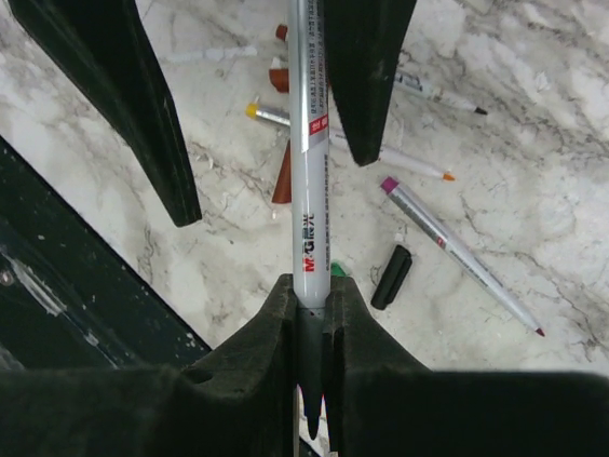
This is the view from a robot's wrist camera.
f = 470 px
For my depth test, please say which of the spot at pixel (454, 252) and the spot at pixel (322, 76) is the farther object.
spot at pixel (454, 252)
How far do you reckon the spot at pixel (510, 301) is from the spot at pixel (594, 358) (cm)? Leave out the unit.
6.4
What's the distance from my viewpoint to the spot at pixel (594, 358) (cm)? Leave out the unit.
27.2
Give the depth of the spot at pixel (510, 301) relative to the camera. Measure in cm. Leave out the unit.
27.3
